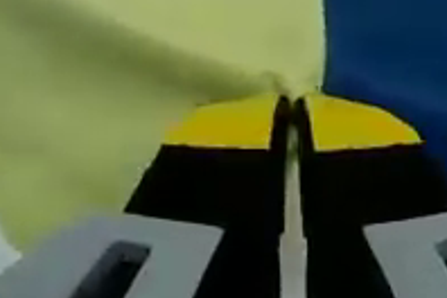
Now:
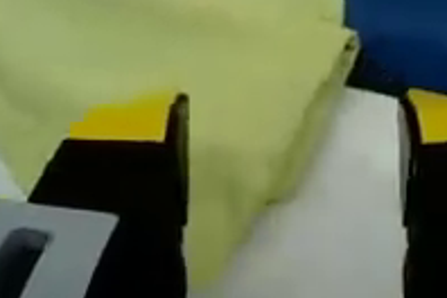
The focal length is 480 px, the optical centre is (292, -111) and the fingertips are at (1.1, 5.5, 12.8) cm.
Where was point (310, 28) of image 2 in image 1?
[291, 77]
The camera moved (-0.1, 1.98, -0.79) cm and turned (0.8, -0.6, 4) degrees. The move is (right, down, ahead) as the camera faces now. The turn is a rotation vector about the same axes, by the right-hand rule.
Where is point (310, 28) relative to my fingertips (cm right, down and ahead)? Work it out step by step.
Match in image 1: (291, 77)
Lens distortion: too large to triangulate
Depth by eye ≈ 16.6 cm
Right of the camera ≈ 0.6 cm
Down from the camera ≈ 5.0 cm
From the fingertips = (right, down, depth) - fingertips = (0.6, 5.0, 16.6) - (1.1, 5.5, 12.8) = (-0.5, -0.5, 3.8) cm
Between the fingers? no
